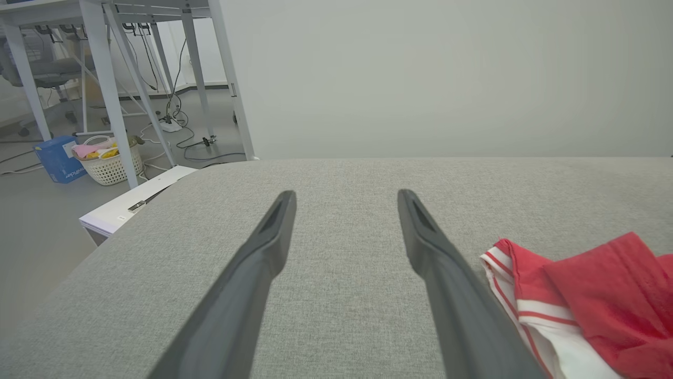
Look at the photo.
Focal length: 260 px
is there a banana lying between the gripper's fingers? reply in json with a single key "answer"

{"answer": "no"}

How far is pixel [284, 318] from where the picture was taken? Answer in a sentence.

Pixel [284, 318] lies at roughly 21.4 centimeters from the camera.

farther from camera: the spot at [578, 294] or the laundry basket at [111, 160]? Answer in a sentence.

Of the spot at [578, 294] and the laundry basket at [111, 160], the one farther from the camera is the laundry basket.

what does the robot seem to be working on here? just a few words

handling or folding cloth

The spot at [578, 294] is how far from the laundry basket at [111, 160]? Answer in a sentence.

The straight-line distance between the laundry basket at [111, 160] and the spot at [578, 294] is 156.5 centimeters.

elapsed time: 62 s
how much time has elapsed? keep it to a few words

62 seconds

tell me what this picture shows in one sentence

two grey gripper fingers reach over a grey fabric-like surface with a red and white cloth on the right, while a basket, a blue box and some cables sit on the floor in the background.

